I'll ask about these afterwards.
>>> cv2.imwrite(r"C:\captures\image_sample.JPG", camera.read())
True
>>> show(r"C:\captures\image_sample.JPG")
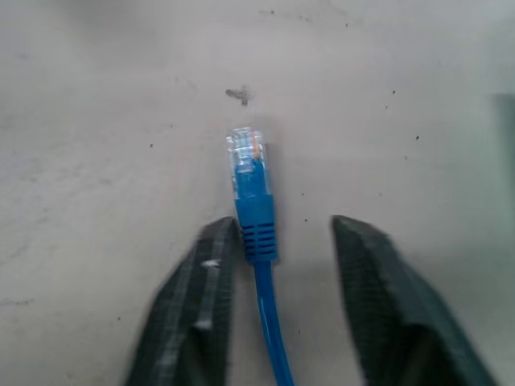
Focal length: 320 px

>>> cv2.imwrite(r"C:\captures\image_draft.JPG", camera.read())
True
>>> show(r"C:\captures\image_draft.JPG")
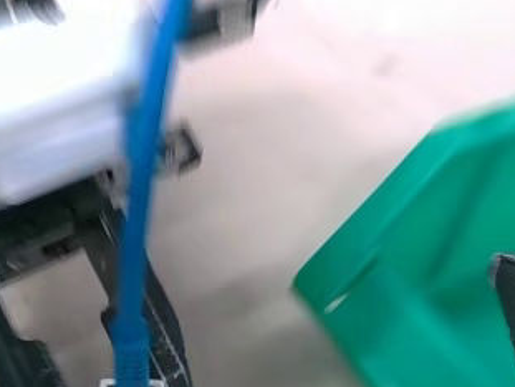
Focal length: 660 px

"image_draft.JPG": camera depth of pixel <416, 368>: 18.5 cm
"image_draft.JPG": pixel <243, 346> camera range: 21.8 cm
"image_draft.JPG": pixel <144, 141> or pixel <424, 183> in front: Pixel <144, 141>
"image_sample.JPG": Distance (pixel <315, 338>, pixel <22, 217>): 9.8 cm
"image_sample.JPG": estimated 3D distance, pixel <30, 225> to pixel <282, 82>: 9.6 cm
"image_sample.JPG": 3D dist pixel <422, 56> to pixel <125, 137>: 11.8 cm
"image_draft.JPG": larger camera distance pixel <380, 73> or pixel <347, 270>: Pixel <380, 73>
